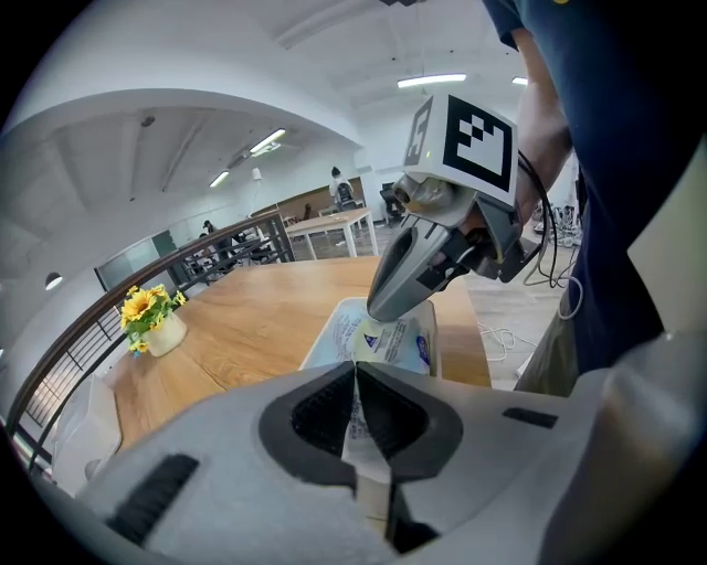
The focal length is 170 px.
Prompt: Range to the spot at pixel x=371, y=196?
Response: 410.2 centimetres.

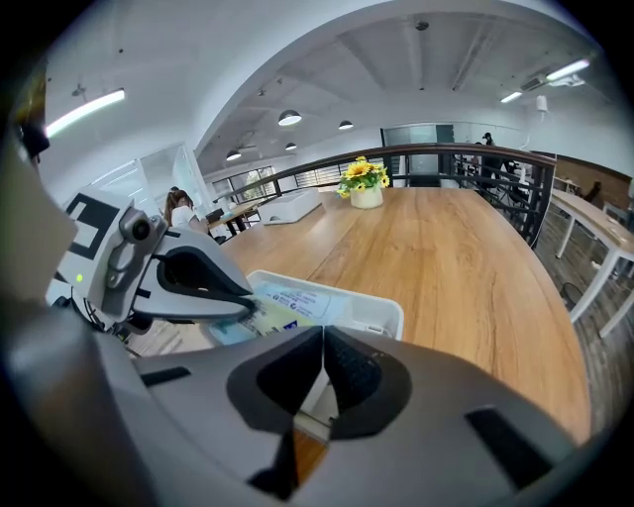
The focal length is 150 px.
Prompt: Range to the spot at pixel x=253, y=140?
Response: 395.6 centimetres.

